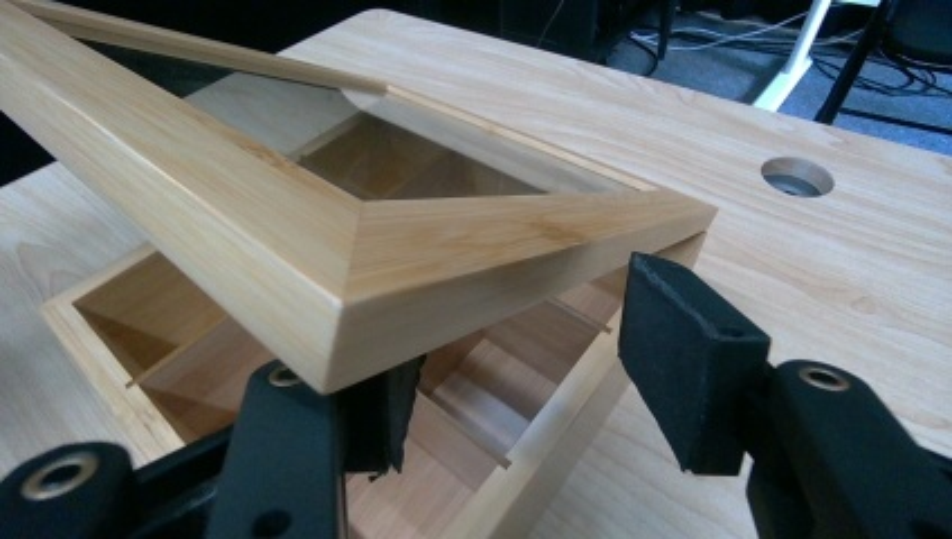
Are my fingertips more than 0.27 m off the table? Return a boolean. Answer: false
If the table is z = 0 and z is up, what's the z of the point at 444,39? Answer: 0.000 m
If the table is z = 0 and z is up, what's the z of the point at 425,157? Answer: 0.074 m
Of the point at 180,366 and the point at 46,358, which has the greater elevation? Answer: the point at 180,366
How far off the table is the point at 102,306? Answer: 0.063 m
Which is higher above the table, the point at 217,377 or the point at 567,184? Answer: the point at 567,184
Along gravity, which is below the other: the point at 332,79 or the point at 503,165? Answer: the point at 503,165
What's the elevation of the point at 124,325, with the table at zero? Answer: 0.046 m
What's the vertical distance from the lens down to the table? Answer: 0.242 m
